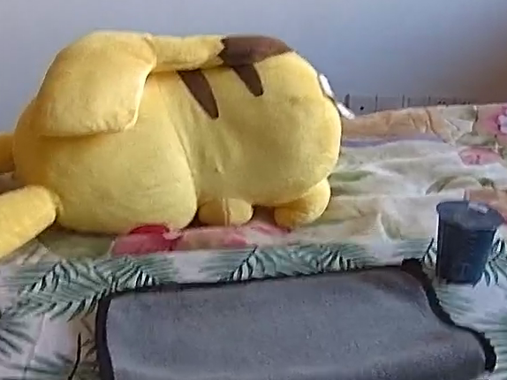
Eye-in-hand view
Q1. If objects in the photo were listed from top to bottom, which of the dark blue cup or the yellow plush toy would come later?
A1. The dark blue cup.

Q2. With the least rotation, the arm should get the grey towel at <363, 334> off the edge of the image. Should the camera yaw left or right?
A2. Left.

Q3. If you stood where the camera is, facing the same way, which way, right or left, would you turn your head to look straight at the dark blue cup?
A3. Right.

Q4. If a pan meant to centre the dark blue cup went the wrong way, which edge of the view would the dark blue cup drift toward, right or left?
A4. Right.

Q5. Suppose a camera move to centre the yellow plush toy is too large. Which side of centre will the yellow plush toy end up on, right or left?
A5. Right.

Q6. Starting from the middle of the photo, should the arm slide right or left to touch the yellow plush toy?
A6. Left.

